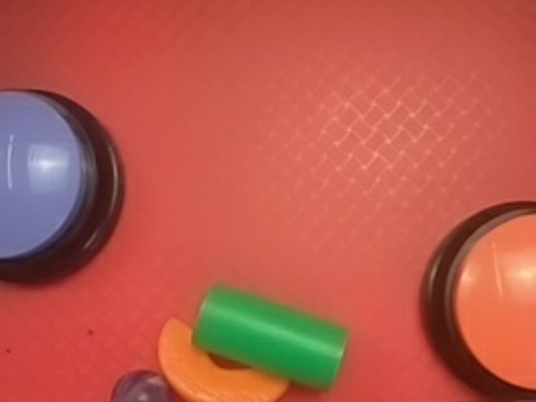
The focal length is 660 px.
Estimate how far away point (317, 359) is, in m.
0.287
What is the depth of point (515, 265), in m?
0.278
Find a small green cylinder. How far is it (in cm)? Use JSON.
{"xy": [271, 337], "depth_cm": 28.7}
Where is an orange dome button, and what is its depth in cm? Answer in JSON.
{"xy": [533, 301], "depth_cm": 27.6}
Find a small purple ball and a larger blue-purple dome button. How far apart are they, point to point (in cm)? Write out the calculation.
Small purple ball: pixel (140, 399), depth ≈ 29.1 cm
Larger blue-purple dome button: pixel (16, 180), depth ≈ 27.9 cm
Difference in the image plane ≈ 10.8 cm
Depth difference = 29.1 - 27.9 = 1.2 cm
Straight-line distance = sqrt(difference in the image plane^2 + depth difference^2) = sqrt(10.8^2 + 1.2^2) = 10.9 cm
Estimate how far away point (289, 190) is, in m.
0.313
